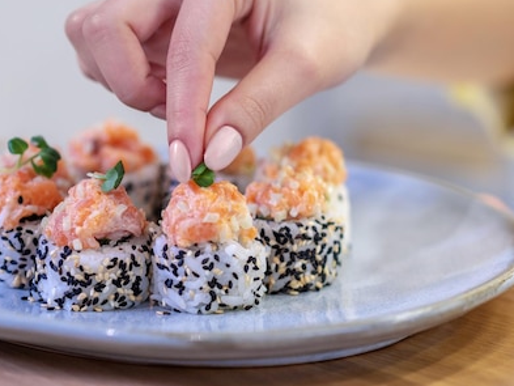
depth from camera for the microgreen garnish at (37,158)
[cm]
52.2 cm
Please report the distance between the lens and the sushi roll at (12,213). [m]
0.493 m
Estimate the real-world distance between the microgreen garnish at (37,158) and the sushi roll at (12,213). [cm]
3.4 cm
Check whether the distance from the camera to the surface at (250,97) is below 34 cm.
No
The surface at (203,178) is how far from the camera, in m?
0.472 m
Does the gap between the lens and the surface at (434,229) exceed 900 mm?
No
